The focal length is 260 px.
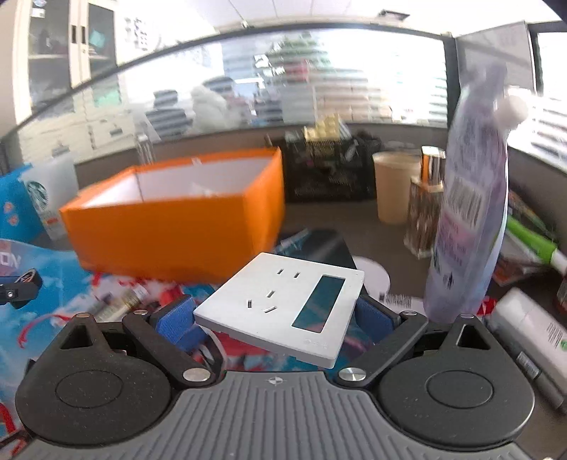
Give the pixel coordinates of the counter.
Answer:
[372,237]

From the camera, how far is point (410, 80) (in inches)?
16.72

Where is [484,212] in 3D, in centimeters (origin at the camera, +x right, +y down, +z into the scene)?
(13.5, -1.4, 12.9)

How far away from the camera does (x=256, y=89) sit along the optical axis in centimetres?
47.7

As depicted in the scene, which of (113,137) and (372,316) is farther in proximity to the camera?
(113,137)

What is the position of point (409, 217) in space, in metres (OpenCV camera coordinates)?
(0.168, -0.022, 0.299)

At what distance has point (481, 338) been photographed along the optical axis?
6.1 cm

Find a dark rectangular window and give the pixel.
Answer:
[319, 304]

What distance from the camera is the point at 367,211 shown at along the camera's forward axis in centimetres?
41.5

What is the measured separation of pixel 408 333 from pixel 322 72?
51.7 cm

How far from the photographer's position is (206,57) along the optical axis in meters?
0.449

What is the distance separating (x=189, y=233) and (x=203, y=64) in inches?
16.47

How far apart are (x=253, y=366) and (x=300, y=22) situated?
566 millimetres

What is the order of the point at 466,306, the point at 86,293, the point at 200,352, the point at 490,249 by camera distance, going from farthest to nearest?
the point at 86,293, the point at 200,352, the point at 466,306, the point at 490,249

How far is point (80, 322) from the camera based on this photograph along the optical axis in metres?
0.069

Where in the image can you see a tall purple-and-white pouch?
(468, 211)

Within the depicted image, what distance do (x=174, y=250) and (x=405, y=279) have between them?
0.246 metres

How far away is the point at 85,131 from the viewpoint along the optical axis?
543mm

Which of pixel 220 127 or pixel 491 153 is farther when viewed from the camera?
pixel 220 127

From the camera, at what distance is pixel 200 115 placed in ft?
1.685
